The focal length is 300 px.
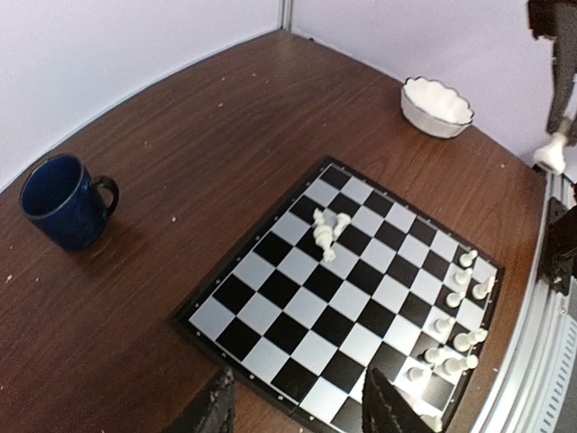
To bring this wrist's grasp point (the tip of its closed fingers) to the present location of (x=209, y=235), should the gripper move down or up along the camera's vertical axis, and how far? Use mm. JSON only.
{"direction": "up", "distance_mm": 41}

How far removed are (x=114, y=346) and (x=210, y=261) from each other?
0.462 feet

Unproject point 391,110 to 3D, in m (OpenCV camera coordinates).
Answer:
(0.169, -0.204, 0.499)

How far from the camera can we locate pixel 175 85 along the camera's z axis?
1.613 feet

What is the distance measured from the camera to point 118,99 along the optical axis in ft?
1.570

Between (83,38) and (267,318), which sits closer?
(267,318)

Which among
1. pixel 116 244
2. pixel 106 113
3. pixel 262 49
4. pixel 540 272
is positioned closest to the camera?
pixel 116 244

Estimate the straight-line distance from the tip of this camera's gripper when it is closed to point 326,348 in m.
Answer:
0.184

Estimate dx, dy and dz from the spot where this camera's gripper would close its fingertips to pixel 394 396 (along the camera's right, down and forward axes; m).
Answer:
(0.026, -0.006, -0.021)

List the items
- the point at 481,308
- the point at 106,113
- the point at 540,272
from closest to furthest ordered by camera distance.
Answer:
1. the point at 481,308
2. the point at 540,272
3. the point at 106,113

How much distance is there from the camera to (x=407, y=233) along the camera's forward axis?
13.42 inches

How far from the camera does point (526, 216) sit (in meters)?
0.401

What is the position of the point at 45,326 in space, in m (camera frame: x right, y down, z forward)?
(-0.287, 0.115, 0.251)

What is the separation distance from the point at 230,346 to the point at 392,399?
0.710 feet

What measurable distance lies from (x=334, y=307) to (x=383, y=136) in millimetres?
295

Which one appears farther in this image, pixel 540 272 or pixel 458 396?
pixel 540 272

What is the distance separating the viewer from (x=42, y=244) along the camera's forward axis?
0.992 feet

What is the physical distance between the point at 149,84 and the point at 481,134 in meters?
0.660

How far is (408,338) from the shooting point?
10.79 inches

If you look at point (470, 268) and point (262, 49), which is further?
point (262, 49)

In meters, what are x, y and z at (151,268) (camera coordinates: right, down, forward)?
(-0.160, 0.048, 0.306)

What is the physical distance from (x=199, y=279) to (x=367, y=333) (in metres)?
0.180

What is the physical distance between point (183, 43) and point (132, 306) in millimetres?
517

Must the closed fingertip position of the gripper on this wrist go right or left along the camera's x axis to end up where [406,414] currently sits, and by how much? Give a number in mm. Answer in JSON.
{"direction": "right", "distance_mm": 26}

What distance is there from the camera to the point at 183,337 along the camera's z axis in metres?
0.271

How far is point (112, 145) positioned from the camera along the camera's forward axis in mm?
400

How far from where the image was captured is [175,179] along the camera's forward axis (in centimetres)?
37.3
